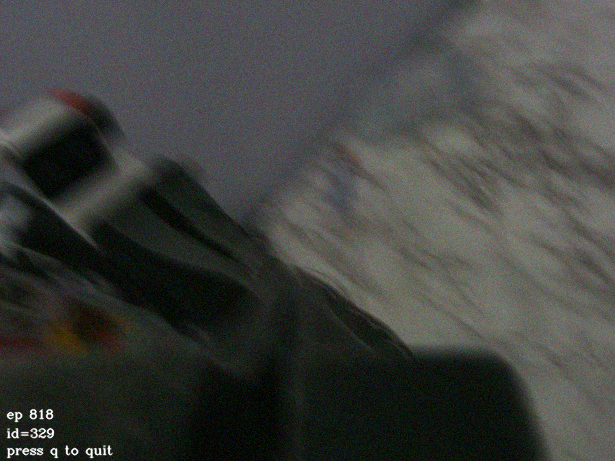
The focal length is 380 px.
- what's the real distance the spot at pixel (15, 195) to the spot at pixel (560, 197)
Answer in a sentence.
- I'd say 0.649 metres.
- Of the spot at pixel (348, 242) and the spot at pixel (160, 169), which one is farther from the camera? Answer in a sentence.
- The farther one is the spot at pixel (348, 242).
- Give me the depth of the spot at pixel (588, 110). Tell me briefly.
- Approximately 0.467 metres.
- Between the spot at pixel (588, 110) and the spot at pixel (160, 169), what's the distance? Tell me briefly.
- Somewhere around 0.517 metres.
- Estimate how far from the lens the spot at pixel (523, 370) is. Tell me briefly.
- Roughly 0.381 metres.
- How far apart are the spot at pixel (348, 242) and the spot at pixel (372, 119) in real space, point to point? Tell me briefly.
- Roughly 0.231 metres in a straight line.
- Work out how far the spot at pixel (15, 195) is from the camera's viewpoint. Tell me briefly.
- About 0.448 metres.
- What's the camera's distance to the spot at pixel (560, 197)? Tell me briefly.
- Somewhere near 0.438 metres.
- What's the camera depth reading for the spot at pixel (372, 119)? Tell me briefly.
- About 0.672 metres.
